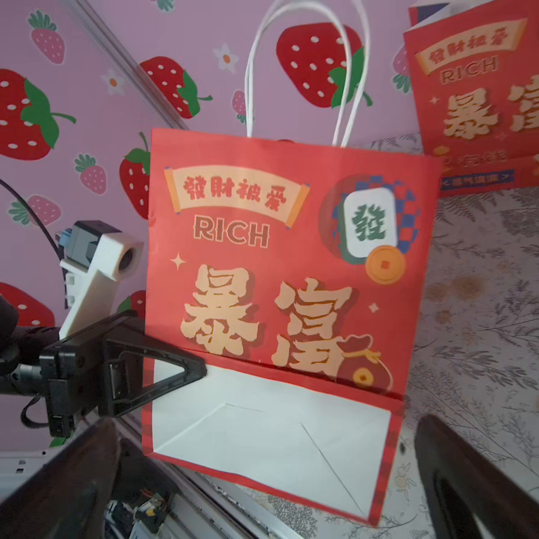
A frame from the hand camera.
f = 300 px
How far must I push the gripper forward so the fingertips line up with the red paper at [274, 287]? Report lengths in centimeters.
Approximately 13.3 cm.
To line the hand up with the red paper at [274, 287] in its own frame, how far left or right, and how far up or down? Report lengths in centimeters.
It's 0.6 cm right and 2.8 cm down.
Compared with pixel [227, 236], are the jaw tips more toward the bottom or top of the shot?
The jaw tips are closer to the bottom edge than pixel [227, 236].
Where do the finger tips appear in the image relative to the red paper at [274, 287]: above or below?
In the image, the finger tips are below the red paper at [274, 287].
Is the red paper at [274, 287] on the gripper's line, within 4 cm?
yes
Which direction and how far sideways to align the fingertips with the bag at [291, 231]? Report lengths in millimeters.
Just about 18 mm right.
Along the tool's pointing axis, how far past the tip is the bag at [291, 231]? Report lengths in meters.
0.140 m in the pointing direction.
